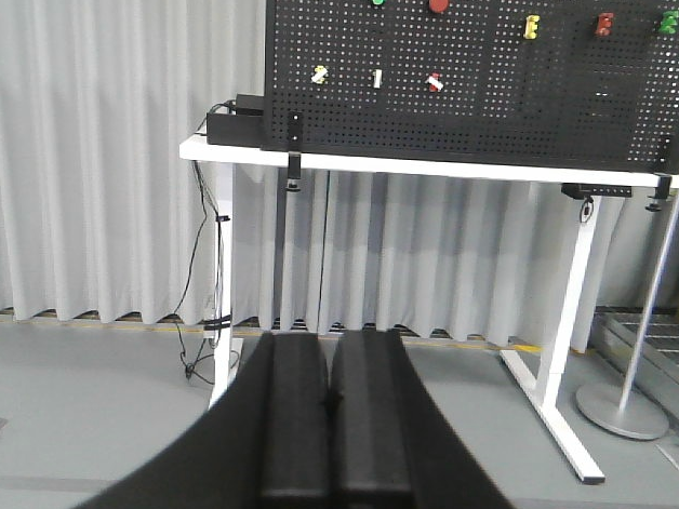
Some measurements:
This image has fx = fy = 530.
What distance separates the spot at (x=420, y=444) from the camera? Around 8 centimetres.
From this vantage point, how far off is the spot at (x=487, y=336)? Around 219 centimetres.
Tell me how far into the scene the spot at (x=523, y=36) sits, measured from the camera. Around 115 centimetres.
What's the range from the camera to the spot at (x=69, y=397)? Around 164 centimetres.
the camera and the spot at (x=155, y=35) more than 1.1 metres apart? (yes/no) Yes.
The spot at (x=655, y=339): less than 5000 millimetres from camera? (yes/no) Yes.
